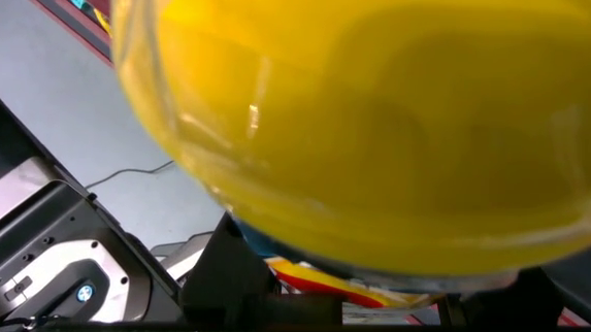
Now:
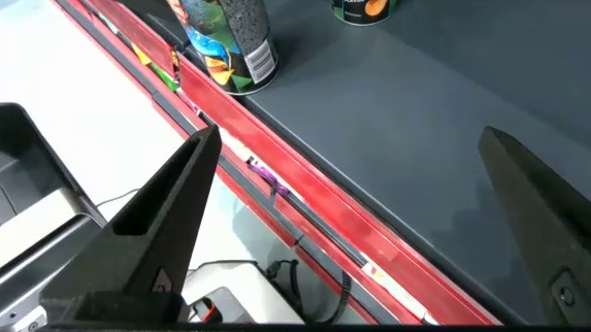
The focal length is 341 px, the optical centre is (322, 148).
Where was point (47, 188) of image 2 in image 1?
[18, 159]
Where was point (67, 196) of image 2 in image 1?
[39, 164]
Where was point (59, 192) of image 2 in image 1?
[30, 161]
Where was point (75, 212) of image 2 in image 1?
[50, 179]
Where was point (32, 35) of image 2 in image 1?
out of view
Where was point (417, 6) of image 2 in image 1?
out of view
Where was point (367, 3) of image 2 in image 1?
out of view
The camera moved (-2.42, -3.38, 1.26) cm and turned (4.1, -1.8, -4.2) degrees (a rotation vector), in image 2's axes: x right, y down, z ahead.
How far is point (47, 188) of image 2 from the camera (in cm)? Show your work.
In image 1: (18, 159)
Lens distortion: small
Corrected for the turn = (18, 159) rotated by (-4.1, 1.8, 4.2) degrees = (35, 161)
Disparity in y = 161 − 188 = -27 px
Pixels from centre = 161 − 148 = 13 px
Depth = (focal length × move down − pixels from centre × move ahead) / disparity = (341 × (-3.38) − 13 × 1.26) / (-27) = (-1152.58 − 16.38) / (-27) = -1168.96 / (-27) = 43.3 cm
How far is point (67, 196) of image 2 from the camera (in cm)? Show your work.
In image 1: (39, 164)
Lens distortion: small
Corrected for the turn = (39, 164) rotated by (-4.1, 1.8, 4.2) degrees = (54, 168)
Disparity in y = 168 − 196 = -28 px
Pixels from centre = 168 − 148 = 20 px
Depth = (focal length × move down − pixels from centre × move ahead) / disparity = (341 × (-3.38) − 20 × 1.26) / (-28) = (-1152.58 − 25.2) / (-28) = -1177.78 / (-28) = 42.1 cm
